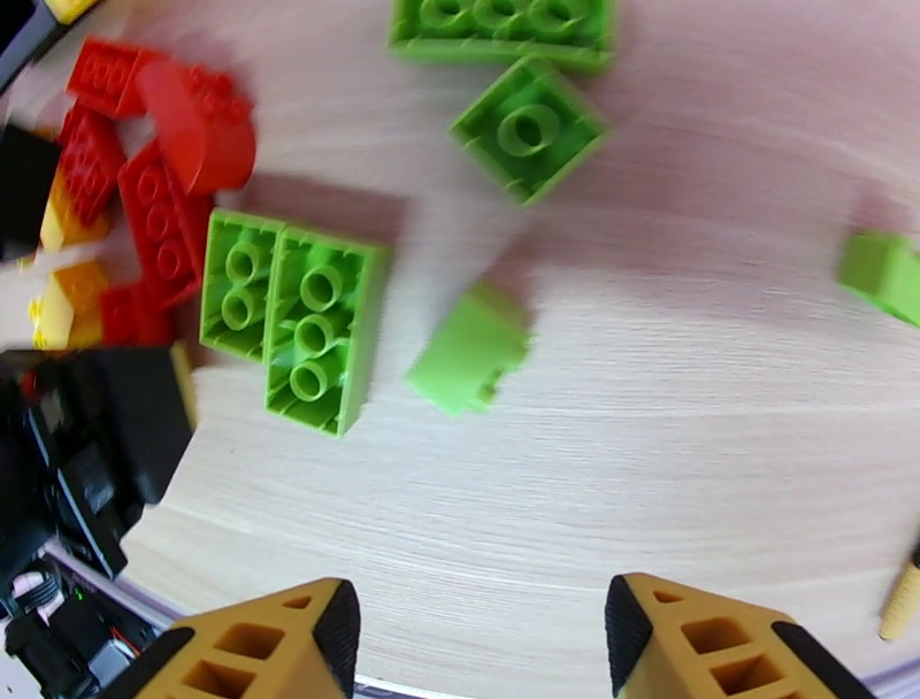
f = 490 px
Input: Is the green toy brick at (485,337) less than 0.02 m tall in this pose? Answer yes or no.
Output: no
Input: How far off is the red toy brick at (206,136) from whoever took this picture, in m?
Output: 0.125 m
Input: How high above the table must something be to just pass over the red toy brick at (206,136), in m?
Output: 0.032 m
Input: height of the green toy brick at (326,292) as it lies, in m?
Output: 0.023 m
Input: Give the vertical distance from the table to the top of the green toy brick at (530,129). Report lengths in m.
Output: 0.023 m
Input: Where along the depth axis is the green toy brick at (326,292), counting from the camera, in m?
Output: 0.147 m
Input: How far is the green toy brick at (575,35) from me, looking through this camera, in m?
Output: 0.110 m
